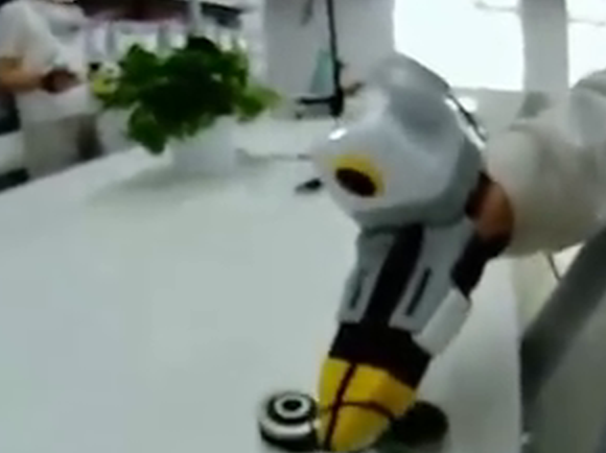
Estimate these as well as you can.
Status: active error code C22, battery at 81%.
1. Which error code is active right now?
Error code C22
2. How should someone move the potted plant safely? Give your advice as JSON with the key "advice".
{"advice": "Hold it by the pot with both hands, keep it upright, and avoid pulling on the leaves."}
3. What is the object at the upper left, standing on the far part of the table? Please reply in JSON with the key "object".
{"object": "leafy green plant in a white pot"}
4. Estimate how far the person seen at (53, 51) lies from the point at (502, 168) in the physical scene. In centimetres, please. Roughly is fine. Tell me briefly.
Roughly 159 cm.
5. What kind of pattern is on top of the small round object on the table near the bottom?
It has black and white concentric rings.
